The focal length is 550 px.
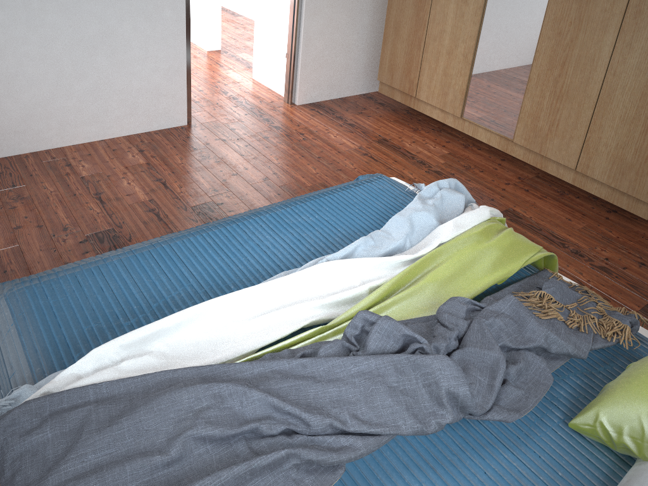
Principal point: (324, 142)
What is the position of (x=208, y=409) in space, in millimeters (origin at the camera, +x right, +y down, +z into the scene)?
(-274, 633, 1312)

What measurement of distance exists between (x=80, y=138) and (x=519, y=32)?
2813 mm

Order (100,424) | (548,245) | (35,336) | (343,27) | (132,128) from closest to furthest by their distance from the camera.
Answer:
(100,424), (35,336), (548,245), (132,128), (343,27)

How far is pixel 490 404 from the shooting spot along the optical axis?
1.44m

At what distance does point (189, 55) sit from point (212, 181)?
1015 mm

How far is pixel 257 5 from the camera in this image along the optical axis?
4.65 metres

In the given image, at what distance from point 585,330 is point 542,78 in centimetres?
187

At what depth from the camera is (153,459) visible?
3.92 feet

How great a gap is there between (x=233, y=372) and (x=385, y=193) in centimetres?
135

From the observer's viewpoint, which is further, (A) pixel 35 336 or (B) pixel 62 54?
(B) pixel 62 54

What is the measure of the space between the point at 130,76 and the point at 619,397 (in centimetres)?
308

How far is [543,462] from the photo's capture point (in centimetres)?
143

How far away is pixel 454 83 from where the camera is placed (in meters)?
3.86

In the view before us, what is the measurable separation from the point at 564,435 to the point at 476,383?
30 centimetres

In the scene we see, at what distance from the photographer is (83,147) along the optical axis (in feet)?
11.3

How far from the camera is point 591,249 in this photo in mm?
2917

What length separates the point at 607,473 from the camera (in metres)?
1.42

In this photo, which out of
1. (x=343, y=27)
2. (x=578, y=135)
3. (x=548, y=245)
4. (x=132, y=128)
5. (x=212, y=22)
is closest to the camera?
(x=548, y=245)

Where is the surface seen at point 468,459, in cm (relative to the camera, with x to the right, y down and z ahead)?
(37, 81, 142)

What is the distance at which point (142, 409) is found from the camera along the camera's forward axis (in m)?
1.29

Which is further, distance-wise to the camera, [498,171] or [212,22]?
[212,22]

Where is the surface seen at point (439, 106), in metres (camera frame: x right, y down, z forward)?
(0.84, -0.26, 4.01)

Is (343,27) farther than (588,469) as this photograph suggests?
Yes
